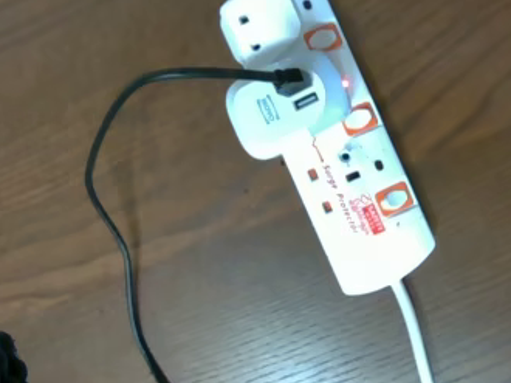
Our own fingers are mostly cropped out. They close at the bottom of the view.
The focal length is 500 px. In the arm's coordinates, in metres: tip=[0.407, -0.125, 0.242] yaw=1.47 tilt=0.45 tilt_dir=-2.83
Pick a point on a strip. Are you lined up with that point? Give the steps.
Strip: at (367, 208)
Spot straight below the gripper: (333, 238)
Error right in the picture ≈ 0.022 m
Error up in the picture ≈ 0.019 m
Picture right, in the arm's axes = (cos(yaw), sin(yaw)) = (cos(1.47), sin(1.47)) = (0.101, 0.995)
Picture up, in the arm's axes = (-sin(yaw), cos(yaw)) = (-0.995, 0.101)
Move = error right × picture right + error up × picture up = 0.022 × (0.101, 0.995) + 0.019 × (-0.995, 0.101) = (-0.017, 0.024) m
New position = tip + move = (0.407, -0.125) + (-0.017, 0.024) = (0.390, -0.101) m
Length of the move = √((-0.017)² + 0.024²) = 0.029 m
Lined up (within 0.02 m)? 0.029 ≥ 0.02, so no
